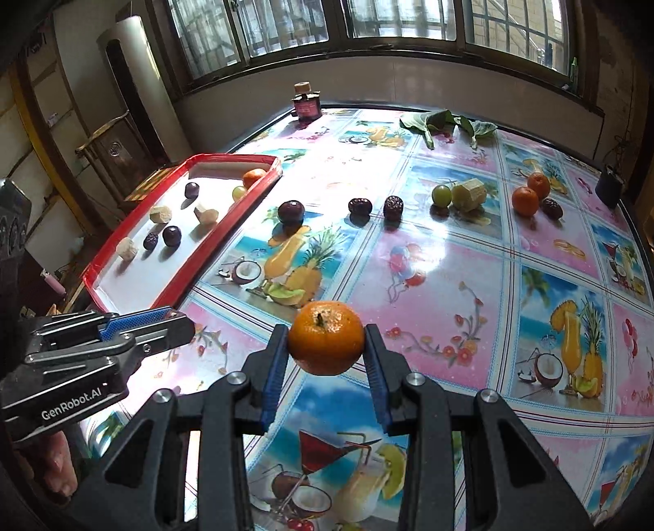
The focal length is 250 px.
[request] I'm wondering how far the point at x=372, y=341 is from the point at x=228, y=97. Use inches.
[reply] 68.4 inches
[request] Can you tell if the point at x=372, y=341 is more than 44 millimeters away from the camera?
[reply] yes
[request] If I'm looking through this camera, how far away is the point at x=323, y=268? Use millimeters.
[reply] 227 millimeters
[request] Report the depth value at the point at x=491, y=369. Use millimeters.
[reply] 143 millimeters
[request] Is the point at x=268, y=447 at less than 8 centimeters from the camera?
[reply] no
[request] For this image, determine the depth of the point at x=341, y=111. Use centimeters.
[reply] 49.9 centimeters
